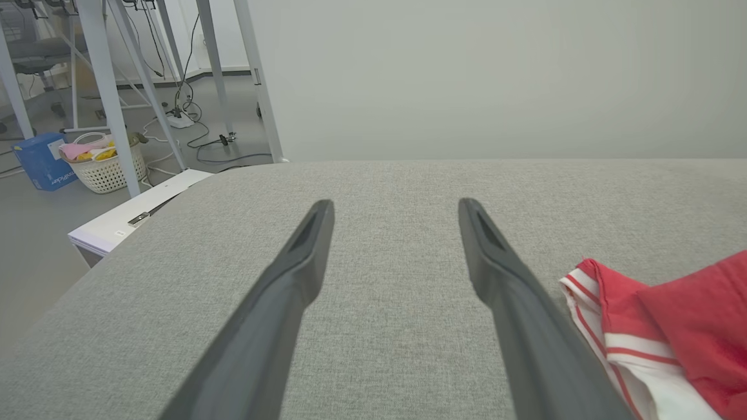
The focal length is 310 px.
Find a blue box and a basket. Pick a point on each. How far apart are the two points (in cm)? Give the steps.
Blue box: at (46, 168), depth ~ 123.0 cm
Basket: at (98, 173), depth ~ 115.9 cm
Difference across the image ~ 30.3 cm
Depth difference = 123.0 - 115.9 = 7.1 cm
Distance = sqrt(difference across the image**2 + depth difference**2) = sqrt(30.3**2 + 7.1**2) = 31.1 cm
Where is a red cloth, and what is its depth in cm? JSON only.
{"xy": [722, 312], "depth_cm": 16.1}
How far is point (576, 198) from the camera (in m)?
0.344
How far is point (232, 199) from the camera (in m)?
0.403
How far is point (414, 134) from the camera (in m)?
0.689
